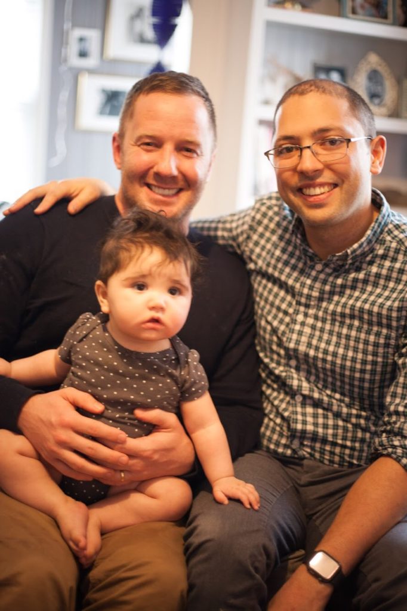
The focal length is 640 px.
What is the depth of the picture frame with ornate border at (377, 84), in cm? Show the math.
Opposite edges: (358, 63), (395, 109)
Actual span: about 28.6 cm
Span in pixels = sqrt((395 - 358)^2 + (109 - 63)^2) = 59 px
Depth = focal length * actual span / span in pixels = 640 * 28.6 / 59 = 310.2 cm
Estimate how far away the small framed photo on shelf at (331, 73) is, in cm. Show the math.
Opposite edges: (313, 70), (346, 75)
Actual span: about 16.1 cm
Span in pixels = sqrt((346 - 313)^2 + (75 - 70)^2) = 33 px
Depth = focal length * actual span / span in pixels = 640 * 16.1 / 33 = 312.2 cm
